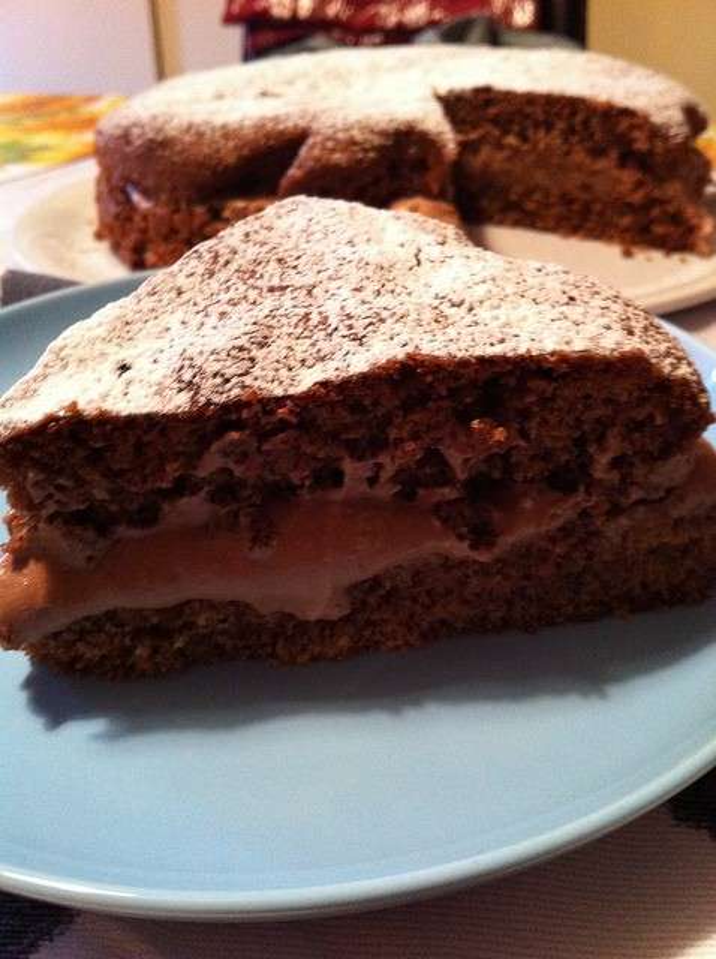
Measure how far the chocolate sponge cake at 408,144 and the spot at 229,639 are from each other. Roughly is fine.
Approximately 24 centimeters
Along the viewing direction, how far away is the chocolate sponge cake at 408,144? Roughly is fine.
Approximately 55 centimeters
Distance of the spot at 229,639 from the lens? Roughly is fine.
Approximately 38 centimeters
